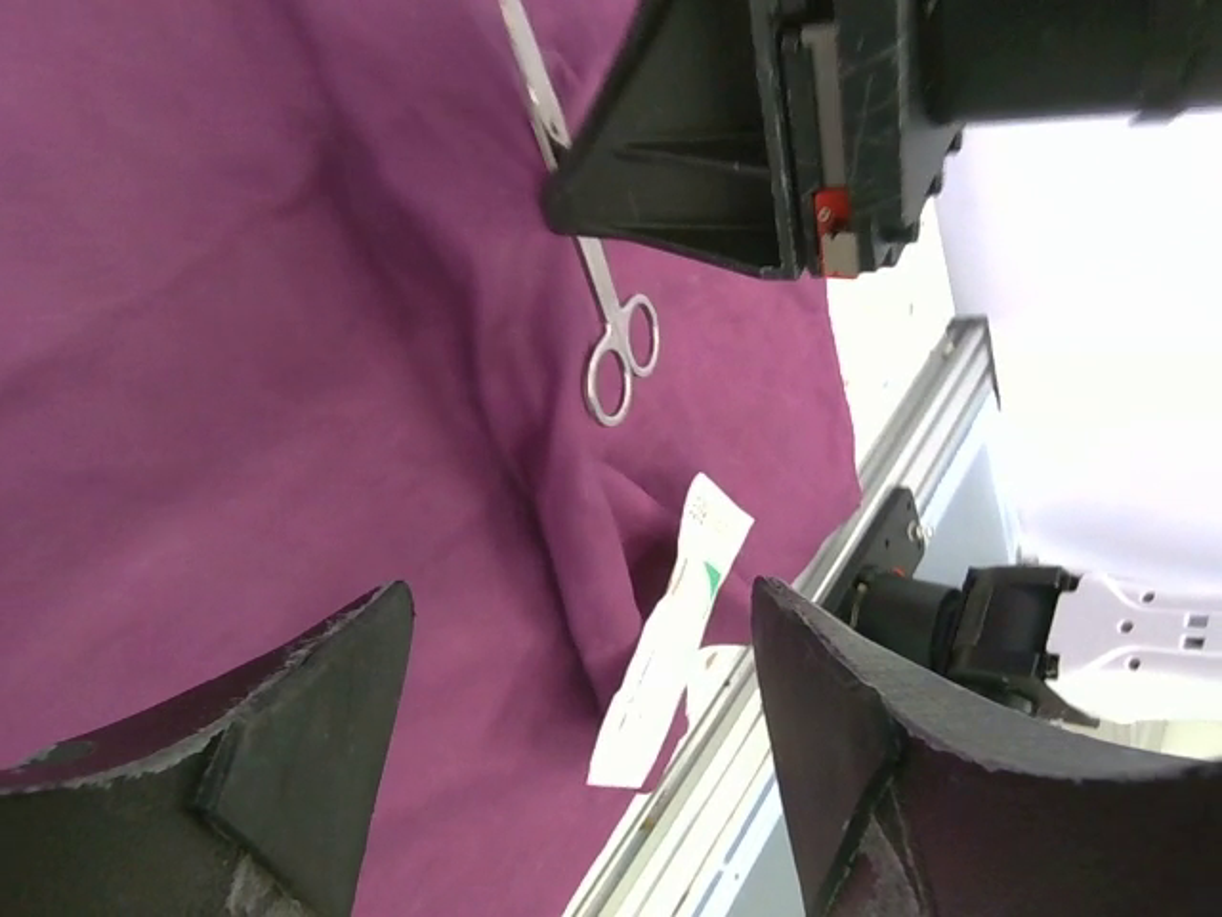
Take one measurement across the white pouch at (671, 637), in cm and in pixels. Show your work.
Physical size: about 13.6 cm
Endpoints: (616, 785), (725, 495)
Apparent size = sqrt((725 - 616)^2 + (785 - 495)^2) = 310 px
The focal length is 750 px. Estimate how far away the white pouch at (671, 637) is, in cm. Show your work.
Depth = focal length * physical size / apparent size = 750 * 13.6 / 310 = 32.9 cm
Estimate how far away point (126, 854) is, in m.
0.06
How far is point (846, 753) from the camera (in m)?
0.09
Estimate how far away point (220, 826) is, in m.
0.07
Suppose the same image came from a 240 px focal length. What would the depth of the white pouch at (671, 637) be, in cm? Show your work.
Depth = focal length * physical size / apparent size = 240 * 13.6 / 310 = 10.5 cm
